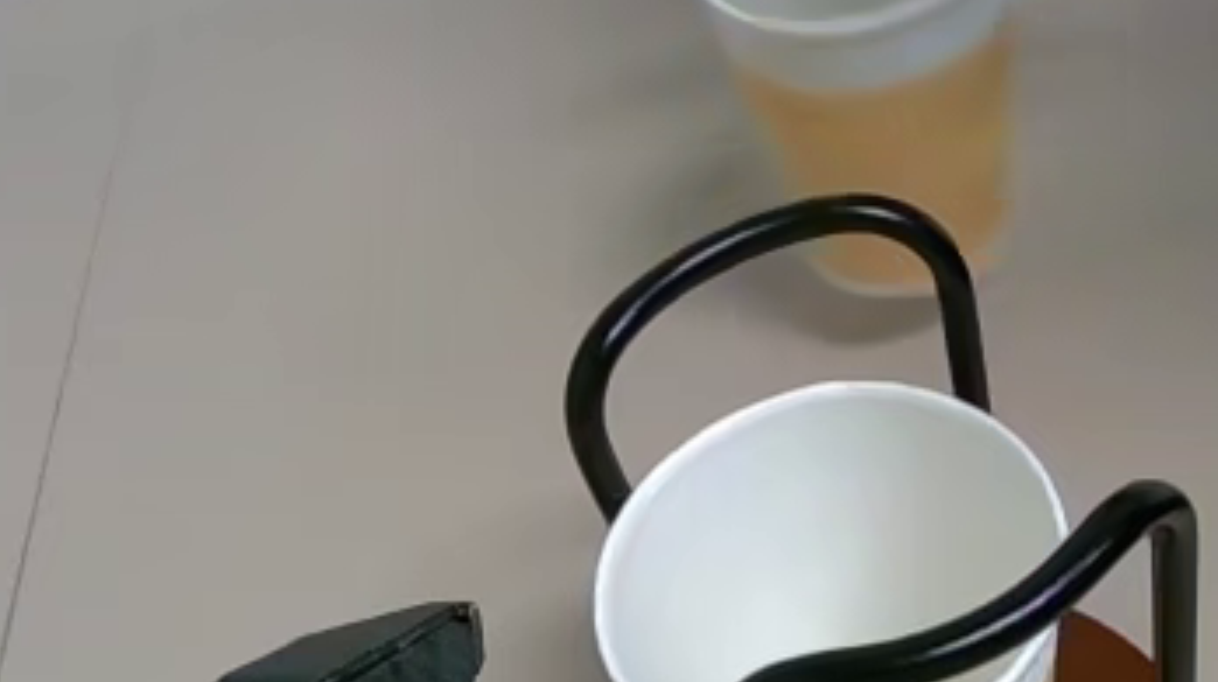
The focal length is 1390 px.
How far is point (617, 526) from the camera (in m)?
0.220
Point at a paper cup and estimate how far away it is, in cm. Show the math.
Pixel: (855, 99)
Endpoints: (721, 39), (1008, 53)
Apparent size = sqrt((1008 - 721)^2 + (53 - 39)^2) = 287 px
Actual size: about 6.6 cm
Distance = focal length * actual size / apparent size = 1390 * 6.6 / 287 = 32.0 cm
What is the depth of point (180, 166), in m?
0.500
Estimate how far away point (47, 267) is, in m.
0.479
